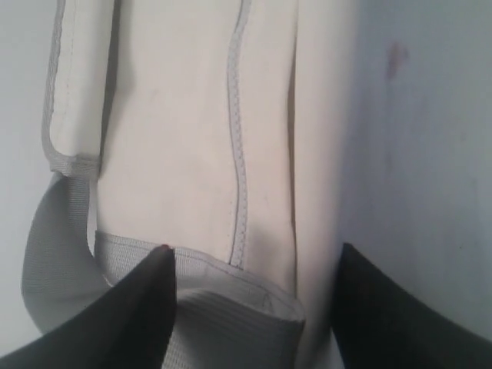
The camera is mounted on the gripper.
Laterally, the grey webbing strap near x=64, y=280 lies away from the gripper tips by 6.9 centimetres to the left.
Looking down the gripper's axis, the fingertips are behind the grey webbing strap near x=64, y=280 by 1.7 centimetres.
